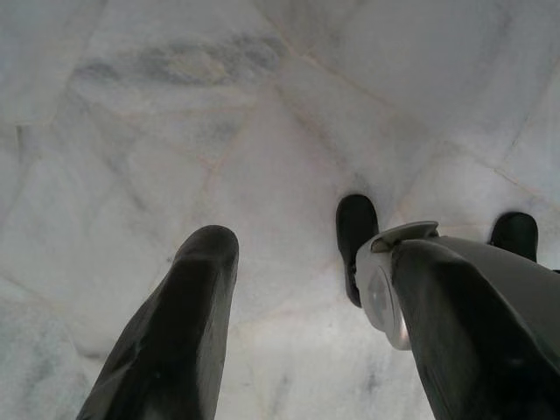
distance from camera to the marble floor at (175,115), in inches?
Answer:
Approximately 25.2 inches.
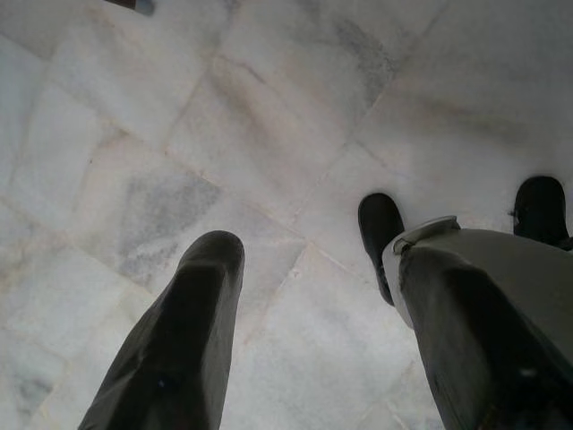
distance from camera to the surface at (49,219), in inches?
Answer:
Approximately 28.4 inches.
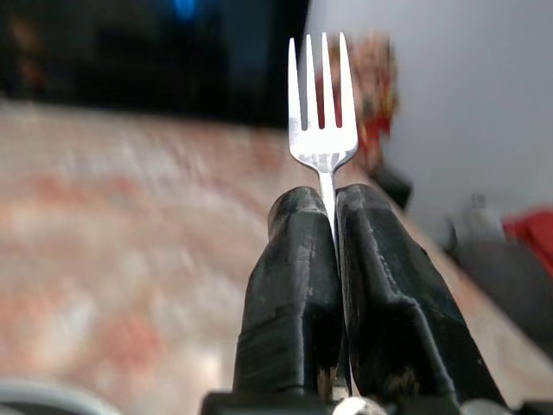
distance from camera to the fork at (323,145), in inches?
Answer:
Approximately 4.5 inches.
